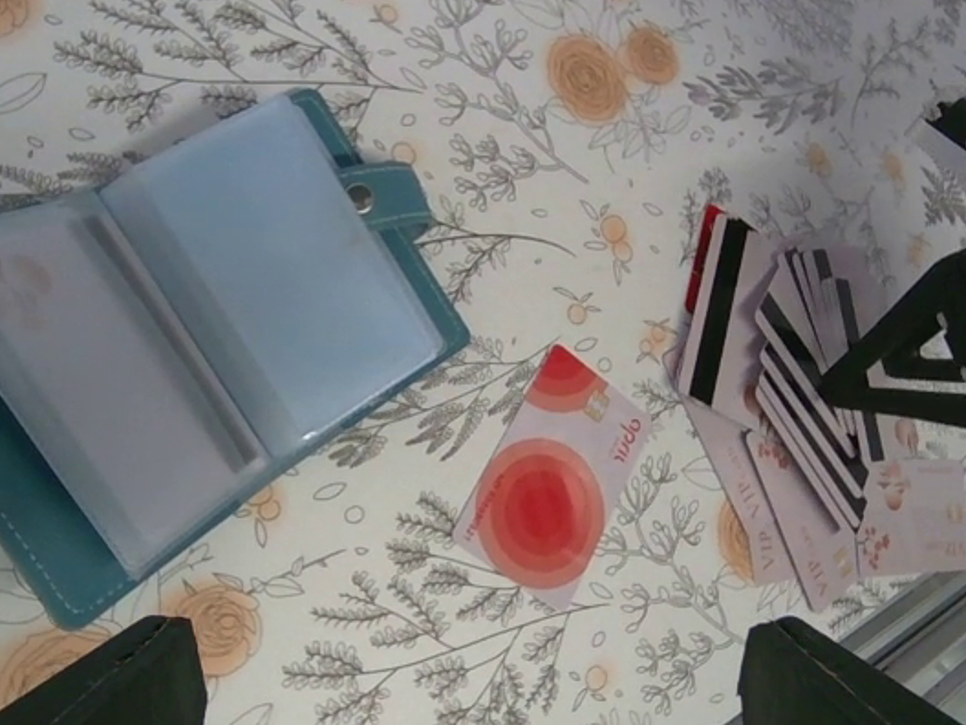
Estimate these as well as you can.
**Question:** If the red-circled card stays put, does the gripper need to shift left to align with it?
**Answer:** No.

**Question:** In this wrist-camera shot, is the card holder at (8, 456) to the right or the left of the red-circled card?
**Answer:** Left.

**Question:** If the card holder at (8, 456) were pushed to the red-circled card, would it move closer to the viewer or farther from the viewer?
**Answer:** Farther.

